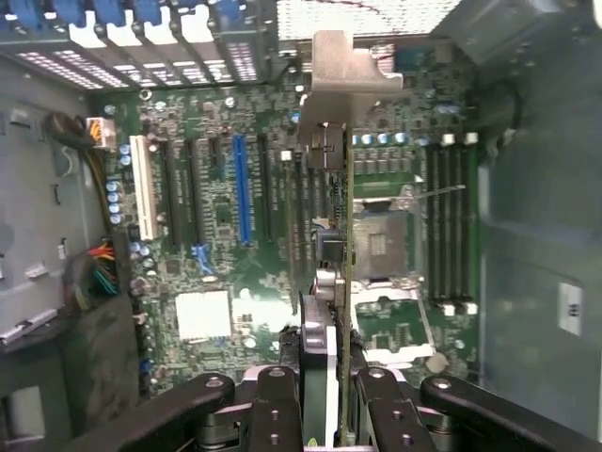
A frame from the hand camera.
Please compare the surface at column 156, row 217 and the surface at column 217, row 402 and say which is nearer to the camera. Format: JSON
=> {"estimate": "surface at column 217, row 402"}
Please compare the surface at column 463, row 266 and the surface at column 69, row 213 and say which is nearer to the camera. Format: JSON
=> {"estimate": "surface at column 69, row 213"}
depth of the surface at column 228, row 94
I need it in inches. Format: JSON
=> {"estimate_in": 12.2}
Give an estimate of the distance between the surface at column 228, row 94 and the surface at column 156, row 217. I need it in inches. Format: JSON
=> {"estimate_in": 4.7}
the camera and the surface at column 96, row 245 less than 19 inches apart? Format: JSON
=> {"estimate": true}
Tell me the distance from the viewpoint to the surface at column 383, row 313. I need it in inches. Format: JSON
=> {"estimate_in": 13.2}
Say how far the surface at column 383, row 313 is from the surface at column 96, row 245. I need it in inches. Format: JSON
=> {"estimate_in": 10.0}
